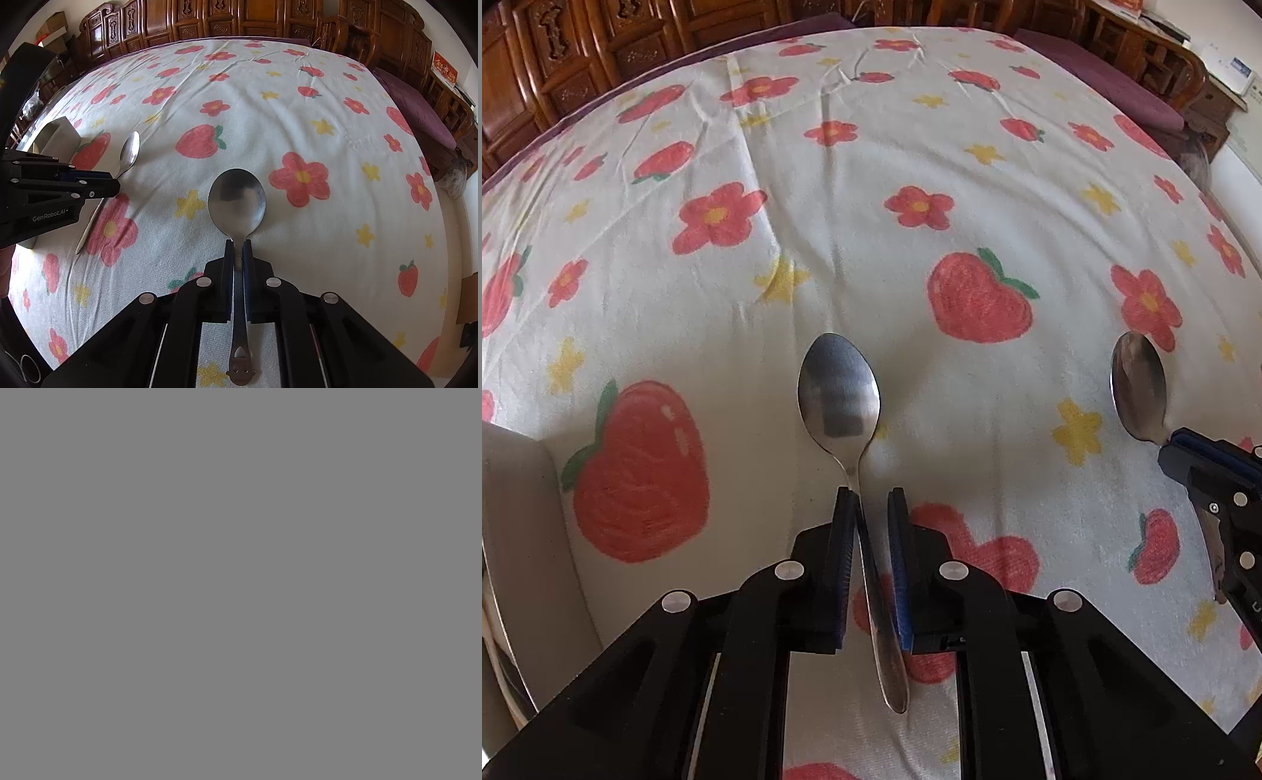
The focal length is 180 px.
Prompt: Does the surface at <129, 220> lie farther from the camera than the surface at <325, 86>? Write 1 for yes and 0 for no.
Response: 0

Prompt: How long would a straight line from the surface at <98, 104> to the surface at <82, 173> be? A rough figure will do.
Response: 0.27 m.

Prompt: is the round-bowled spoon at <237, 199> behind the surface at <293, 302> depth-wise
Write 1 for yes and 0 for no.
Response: 1

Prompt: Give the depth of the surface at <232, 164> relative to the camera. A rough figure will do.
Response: 0.16 m.

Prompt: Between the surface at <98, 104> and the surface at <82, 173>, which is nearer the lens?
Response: The surface at <82, 173>.

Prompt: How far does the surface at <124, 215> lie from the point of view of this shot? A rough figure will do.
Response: 0.14 m.

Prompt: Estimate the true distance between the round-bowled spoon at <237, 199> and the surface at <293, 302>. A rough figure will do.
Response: 0.08 m.

